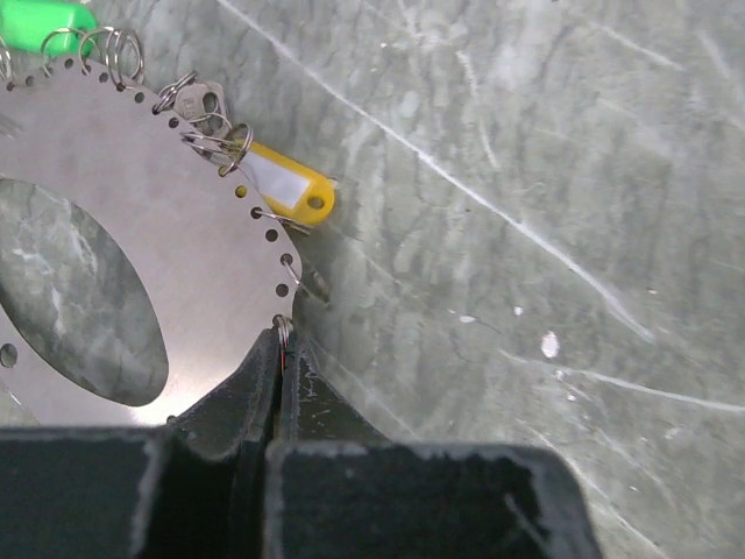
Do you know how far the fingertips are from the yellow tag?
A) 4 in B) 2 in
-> B) 2 in
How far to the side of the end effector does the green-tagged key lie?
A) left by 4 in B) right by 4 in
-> A) left by 4 in
